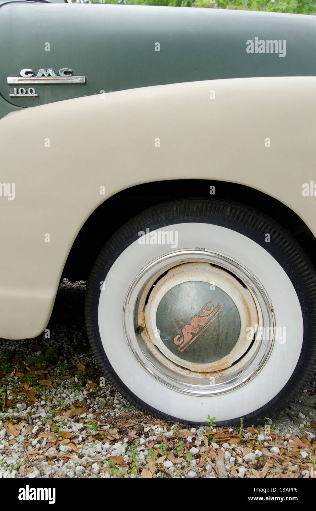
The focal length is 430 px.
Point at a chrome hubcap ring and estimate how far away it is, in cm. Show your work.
Pixel: (198, 322)
Endpoints: (132, 282), (265, 361)
Span in pixels = √((265 − 132)² + (361 − 282)²) = 155 px
Real span ≈ 46.7 cm
Distance from the camera = focal length × real span / span in pixels = 430 × 46.7 / 155 = 129.6 cm
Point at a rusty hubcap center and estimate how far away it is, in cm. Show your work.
Pixel: (197, 321)
Endpoints: (163, 297), (233, 346)
Span in pixels = √((233 − 163)² + (346 − 297)²) = 85 px
Real span ≈ 25.7 cm
Distance from the camera = focal length × real span / span in pixels = 430 × 25.7 / 85 = 130.0 cm
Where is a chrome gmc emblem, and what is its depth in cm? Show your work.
Pixel: (45, 77)
Endpoints: (6, 77), (84, 77)
Span in pixels = 84 − 6 = 78 px
Real span ≈ 23.7 cm
Distance from the camera = focal length × real span / span in pixels = 430 × 23.7 / 78 = 130.7 cm
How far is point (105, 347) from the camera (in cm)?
133.1
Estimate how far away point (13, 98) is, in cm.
132.0
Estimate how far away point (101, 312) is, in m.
1.315
